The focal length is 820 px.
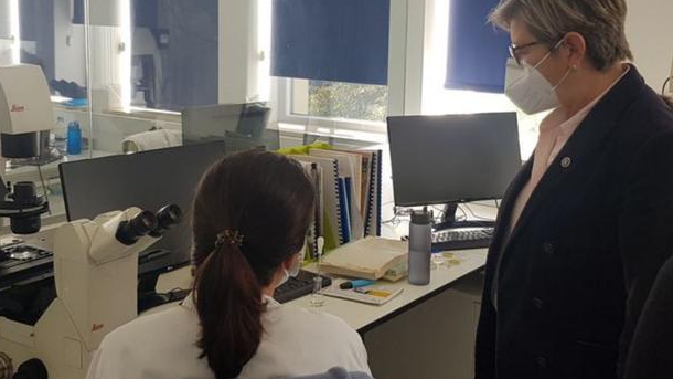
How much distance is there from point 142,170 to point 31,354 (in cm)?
69

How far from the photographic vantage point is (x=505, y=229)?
187 cm

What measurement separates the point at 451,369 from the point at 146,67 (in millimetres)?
2362

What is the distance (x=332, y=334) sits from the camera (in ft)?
4.30

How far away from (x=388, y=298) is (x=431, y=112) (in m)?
1.87

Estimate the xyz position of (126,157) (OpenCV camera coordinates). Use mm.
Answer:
(-597, -91, 2325)

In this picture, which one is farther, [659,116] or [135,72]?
[135,72]

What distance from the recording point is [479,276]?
113 inches

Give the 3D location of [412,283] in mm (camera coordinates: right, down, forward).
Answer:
(236, 293, 2560)

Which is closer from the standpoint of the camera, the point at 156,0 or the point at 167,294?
the point at 167,294

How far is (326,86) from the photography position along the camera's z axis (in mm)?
4190

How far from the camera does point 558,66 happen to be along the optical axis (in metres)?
1.77

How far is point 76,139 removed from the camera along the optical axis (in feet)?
12.5

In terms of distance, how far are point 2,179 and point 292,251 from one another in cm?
103

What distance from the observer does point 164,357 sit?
4.03 ft

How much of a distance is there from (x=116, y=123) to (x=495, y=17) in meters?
2.51

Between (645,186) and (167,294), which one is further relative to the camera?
(167,294)

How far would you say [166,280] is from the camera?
255 cm

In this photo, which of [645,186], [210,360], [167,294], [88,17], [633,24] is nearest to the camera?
[210,360]

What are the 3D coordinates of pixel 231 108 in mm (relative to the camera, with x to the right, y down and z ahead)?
(-382, -292, 2957)

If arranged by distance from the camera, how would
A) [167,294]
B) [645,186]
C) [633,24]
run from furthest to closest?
[633,24] > [167,294] > [645,186]

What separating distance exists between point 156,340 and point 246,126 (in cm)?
184

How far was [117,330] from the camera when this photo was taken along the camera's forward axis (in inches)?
50.9
